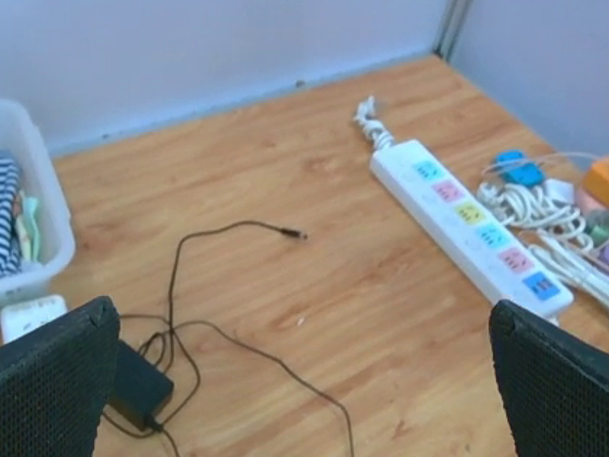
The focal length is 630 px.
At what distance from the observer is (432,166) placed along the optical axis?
831mm

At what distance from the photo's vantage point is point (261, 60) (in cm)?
91.2

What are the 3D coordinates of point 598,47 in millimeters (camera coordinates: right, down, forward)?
(427, -264, 904)

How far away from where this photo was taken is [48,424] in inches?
4.20

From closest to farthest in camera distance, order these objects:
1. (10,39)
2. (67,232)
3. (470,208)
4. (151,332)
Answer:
(67,232) < (151,332) < (10,39) < (470,208)

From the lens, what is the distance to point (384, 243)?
765mm

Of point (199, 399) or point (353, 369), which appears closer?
point (199, 399)

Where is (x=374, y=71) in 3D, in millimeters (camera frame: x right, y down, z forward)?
(116, -257, 1027)

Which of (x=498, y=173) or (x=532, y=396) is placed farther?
(x=498, y=173)

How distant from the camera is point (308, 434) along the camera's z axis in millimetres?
586

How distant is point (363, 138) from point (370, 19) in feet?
0.729

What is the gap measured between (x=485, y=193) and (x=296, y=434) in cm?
40.6

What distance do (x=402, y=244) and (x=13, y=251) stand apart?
434 millimetres

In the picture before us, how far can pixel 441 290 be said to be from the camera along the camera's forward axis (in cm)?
72.8

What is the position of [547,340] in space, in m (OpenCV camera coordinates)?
(0.042, 0.020, 0.110)

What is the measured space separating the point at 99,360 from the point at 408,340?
57.0 cm

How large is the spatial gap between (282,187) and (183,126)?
17.1 cm

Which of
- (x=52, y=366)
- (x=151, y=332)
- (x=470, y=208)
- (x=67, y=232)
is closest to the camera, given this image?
(x=52, y=366)

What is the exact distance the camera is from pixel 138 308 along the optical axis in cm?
64.8

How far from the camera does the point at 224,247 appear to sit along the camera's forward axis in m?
0.722

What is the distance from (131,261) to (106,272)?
0.029m

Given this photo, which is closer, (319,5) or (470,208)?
(470,208)

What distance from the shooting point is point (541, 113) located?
102.2 centimetres
